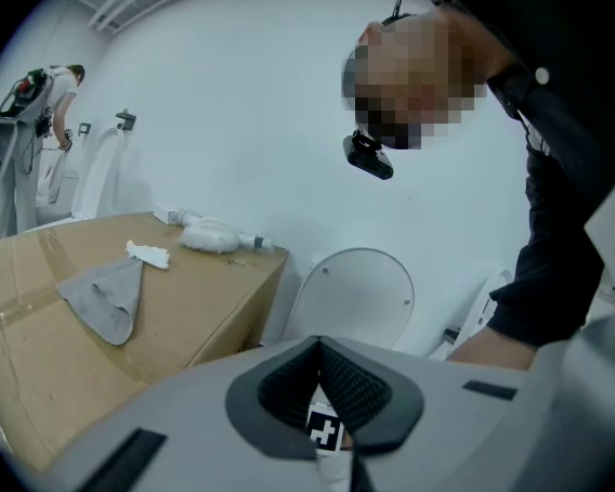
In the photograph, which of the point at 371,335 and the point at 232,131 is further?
the point at 232,131

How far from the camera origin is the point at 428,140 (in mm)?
524

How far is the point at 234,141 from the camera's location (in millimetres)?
601

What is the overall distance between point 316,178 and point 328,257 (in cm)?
33.1

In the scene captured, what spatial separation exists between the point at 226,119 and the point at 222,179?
0.274m

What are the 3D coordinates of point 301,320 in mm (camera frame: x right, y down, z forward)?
(-18, 214, 444)

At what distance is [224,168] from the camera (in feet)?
2.049

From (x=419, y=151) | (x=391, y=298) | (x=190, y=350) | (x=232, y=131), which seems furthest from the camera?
(x=232, y=131)

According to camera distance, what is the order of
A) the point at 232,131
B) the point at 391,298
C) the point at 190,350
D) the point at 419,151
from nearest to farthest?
1. the point at 190,350
2. the point at 391,298
3. the point at 419,151
4. the point at 232,131

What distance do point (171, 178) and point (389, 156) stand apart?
3.237ft

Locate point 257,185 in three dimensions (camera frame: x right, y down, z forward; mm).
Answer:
(-201, -240, 624)

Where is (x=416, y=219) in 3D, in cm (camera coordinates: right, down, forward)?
(44.2, -11.4, 59.0)

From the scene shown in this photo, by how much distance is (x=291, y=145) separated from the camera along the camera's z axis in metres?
0.585

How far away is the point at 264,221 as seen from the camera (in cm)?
64.7

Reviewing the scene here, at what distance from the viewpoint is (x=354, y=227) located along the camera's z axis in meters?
0.619

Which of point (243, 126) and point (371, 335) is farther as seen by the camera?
point (243, 126)

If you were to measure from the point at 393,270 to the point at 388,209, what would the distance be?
0.920ft

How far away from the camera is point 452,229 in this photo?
0.578 meters

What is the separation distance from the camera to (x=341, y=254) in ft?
1.437

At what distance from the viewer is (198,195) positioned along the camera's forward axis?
2.147 feet

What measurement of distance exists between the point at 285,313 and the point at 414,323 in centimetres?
64.2

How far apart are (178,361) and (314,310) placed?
1.158ft
